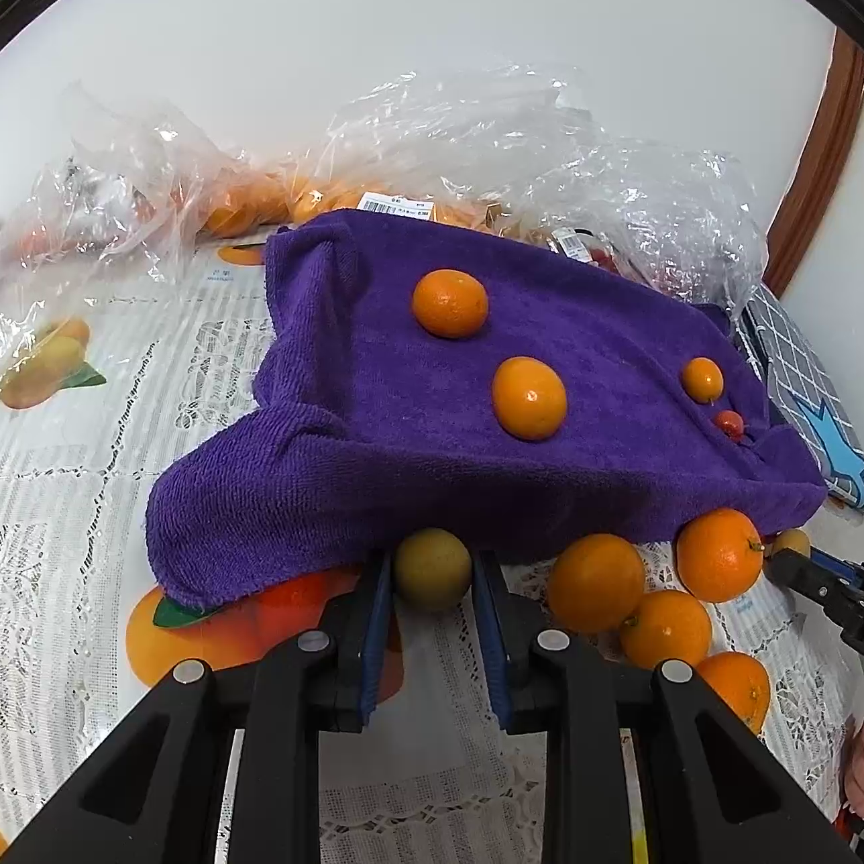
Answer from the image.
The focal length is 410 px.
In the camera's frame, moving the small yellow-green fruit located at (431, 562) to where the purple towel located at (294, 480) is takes 0.04 metres left, 0.02 metres up and 0.01 metres back.
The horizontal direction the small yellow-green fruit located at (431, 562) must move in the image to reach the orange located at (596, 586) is right.
